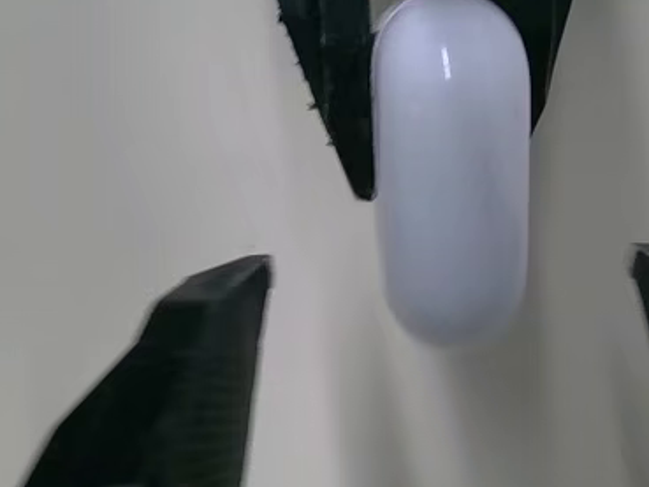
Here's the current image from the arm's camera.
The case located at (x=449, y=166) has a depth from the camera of 8.5 cm.
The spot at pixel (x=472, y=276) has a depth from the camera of 8.7 cm.
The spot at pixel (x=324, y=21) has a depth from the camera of 9.9 cm.
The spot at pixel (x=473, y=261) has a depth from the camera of 8.7 cm.
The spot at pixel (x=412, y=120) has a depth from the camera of 8.6 cm.
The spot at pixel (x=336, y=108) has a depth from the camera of 10.2 cm.
